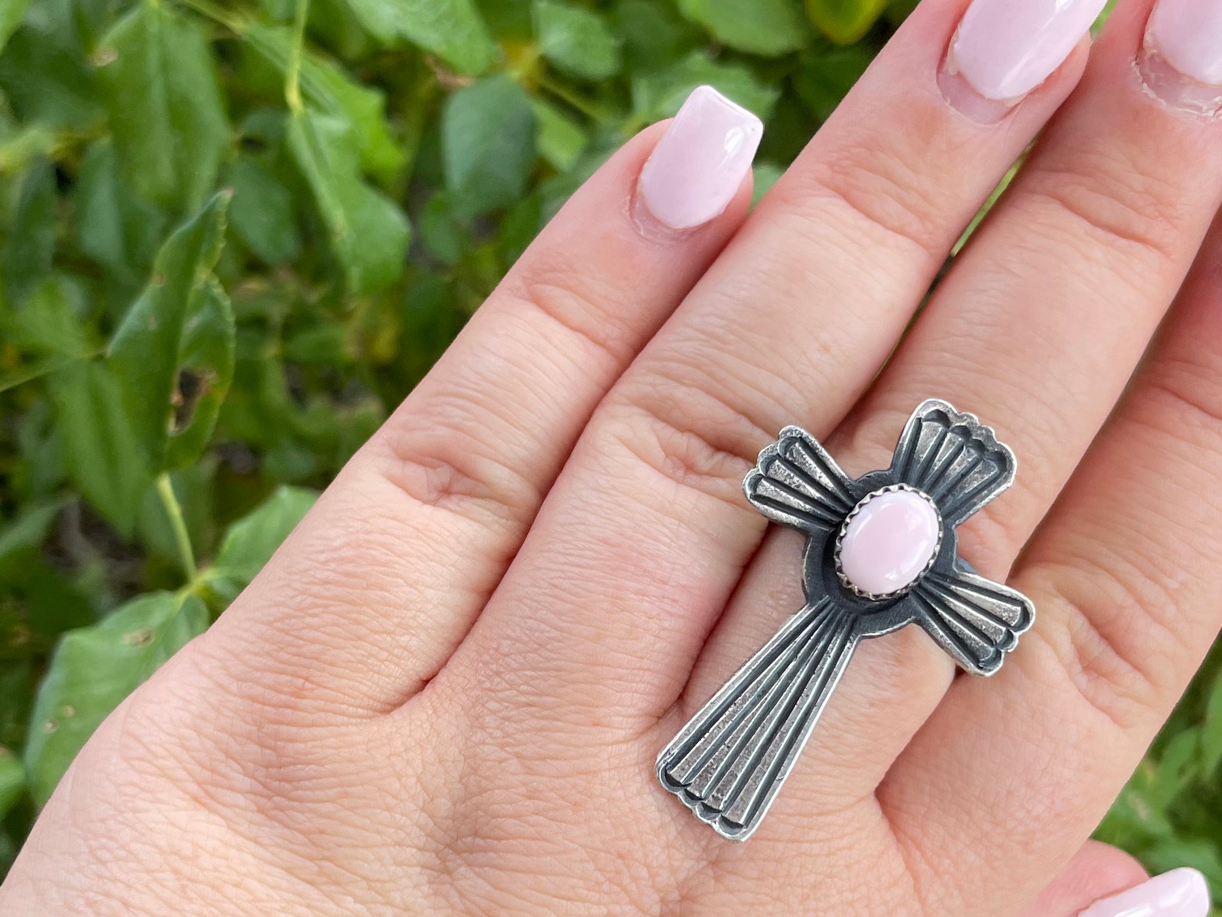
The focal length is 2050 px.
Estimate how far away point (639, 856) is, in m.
0.224
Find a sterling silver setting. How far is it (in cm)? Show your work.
Position in the image: (837, 611)
Opposite edges: (694, 811), (979, 427)
Apparent span = √((979 - 694)² + (811 - 427)²) = 478 px
Real span ≈ 5.2 cm
Distance = focal length × real span / apparent span = 2050 × 5.2 / 478 = 22.3 cm
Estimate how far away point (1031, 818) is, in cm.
23.5
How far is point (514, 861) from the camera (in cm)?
22.3
